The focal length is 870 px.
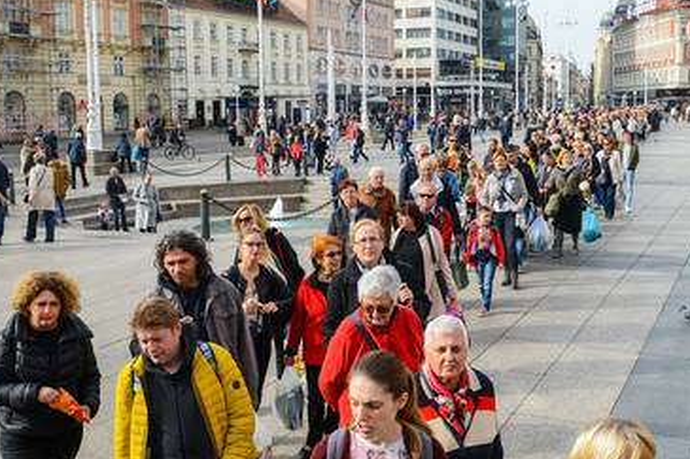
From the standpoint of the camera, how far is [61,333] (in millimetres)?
4138

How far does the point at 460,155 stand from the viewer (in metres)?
16.4

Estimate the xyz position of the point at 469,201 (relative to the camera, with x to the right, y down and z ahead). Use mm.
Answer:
(1687, -384, 11686)

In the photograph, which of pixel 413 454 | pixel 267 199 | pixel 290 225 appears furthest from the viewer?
pixel 267 199

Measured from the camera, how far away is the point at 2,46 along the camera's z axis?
169 feet

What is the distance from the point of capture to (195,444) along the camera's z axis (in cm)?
349

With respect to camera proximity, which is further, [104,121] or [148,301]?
[104,121]

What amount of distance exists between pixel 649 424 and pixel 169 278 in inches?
140

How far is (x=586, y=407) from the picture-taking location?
251 inches

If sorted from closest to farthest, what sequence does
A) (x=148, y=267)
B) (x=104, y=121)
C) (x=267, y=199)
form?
(x=148, y=267), (x=267, y=199), (x=104, y=121)

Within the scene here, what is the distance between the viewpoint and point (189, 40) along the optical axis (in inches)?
2626

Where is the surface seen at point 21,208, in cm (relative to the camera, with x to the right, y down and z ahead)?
(-732, -48, 2005)

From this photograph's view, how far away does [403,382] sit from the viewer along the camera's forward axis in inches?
116

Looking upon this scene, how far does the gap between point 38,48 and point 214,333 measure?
5371cm

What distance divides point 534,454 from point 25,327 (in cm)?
319

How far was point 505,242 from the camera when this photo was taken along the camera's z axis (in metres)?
10.5

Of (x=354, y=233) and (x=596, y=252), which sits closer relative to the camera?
(x=354, y=233)

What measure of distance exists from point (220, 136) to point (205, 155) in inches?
748

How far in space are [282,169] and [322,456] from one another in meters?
29.8

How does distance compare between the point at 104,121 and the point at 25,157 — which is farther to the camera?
the point at 104,121

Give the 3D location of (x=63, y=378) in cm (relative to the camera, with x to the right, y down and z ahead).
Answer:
(-129, 68, 410)

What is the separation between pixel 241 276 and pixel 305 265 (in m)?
6.76

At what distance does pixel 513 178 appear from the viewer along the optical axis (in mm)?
10324
